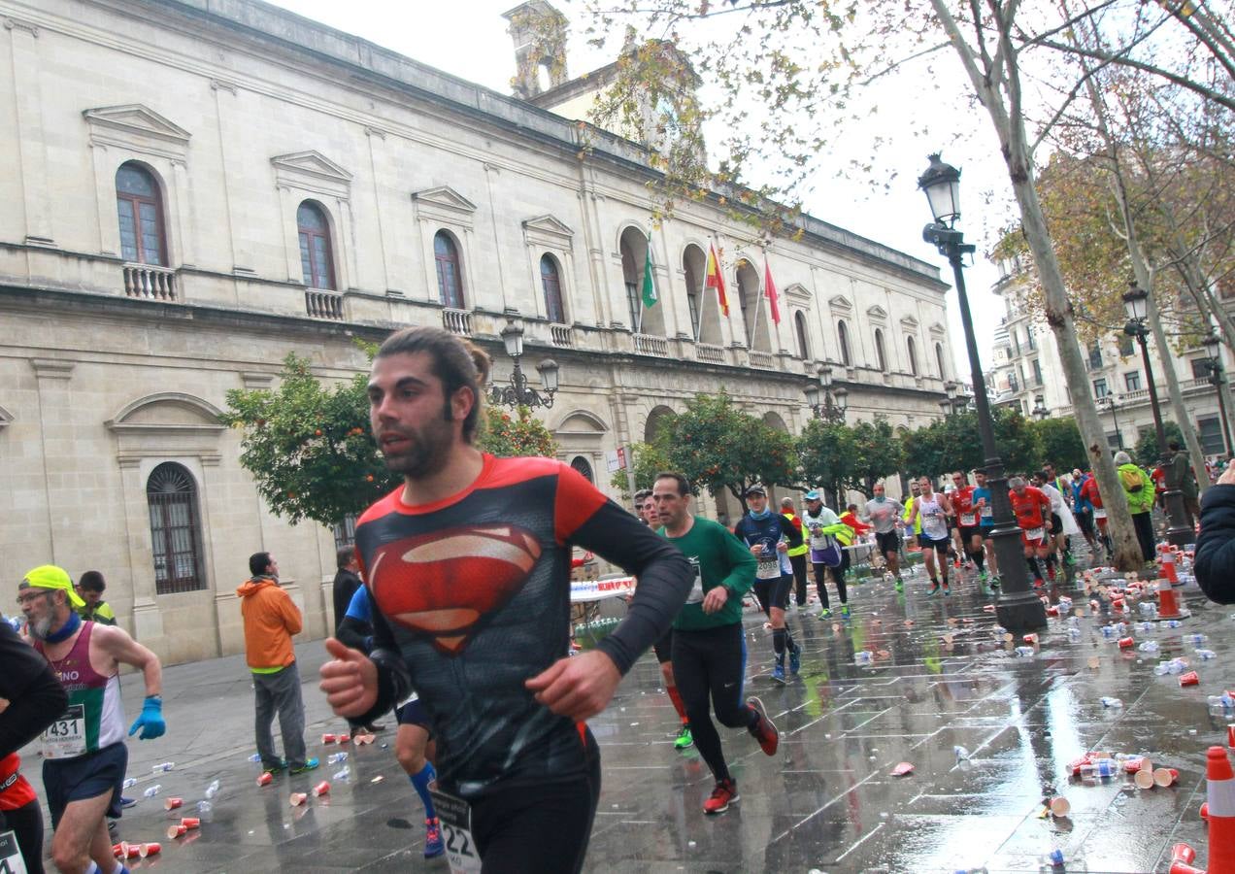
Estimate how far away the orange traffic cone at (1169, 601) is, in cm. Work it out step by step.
Edges: (1163, 578), (1170, 619)
Real size: about 40.8 cm
Size in the image = sqrt((1170 - 1163)^2 + (619 - 578)^2) = 42 px
Focal length: about 1040 px
Depth = focal length * real size / size in the image = 1040 * 40.8 / 42 = 1010.3 cm
